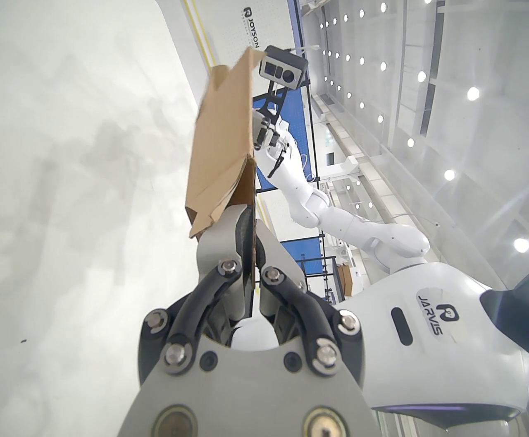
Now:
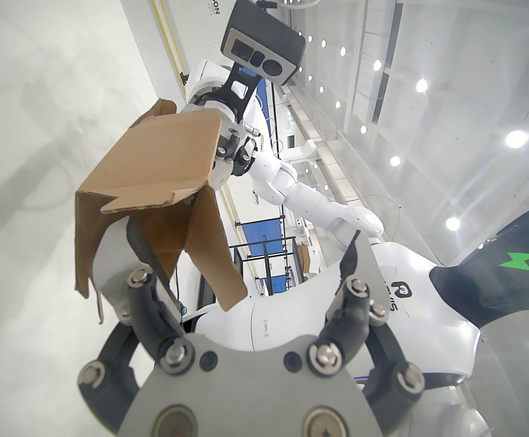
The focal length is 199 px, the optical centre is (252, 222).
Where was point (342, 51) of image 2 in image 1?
[382, 66]
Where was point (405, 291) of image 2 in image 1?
[451, 314]
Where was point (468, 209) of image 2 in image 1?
out of view
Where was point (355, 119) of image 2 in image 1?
[400, 133]
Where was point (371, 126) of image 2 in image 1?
[419, 138]
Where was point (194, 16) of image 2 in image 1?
[236, 51]
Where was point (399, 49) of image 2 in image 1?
[445, 59]
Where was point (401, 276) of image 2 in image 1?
[448, 298]
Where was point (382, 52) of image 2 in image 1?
[426, 63]
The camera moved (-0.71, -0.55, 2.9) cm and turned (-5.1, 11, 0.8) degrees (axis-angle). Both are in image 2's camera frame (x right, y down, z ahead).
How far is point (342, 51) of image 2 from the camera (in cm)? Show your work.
Match in image 1: (382, 66)
Lens distortion: too large to triangulate
Estimated depth ≈ 458.8 cm
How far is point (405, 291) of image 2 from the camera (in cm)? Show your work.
Match in image 1: (451, 314)
Lens distortion: too large to triangulate
Estimated depth ≈ 35.4 cm
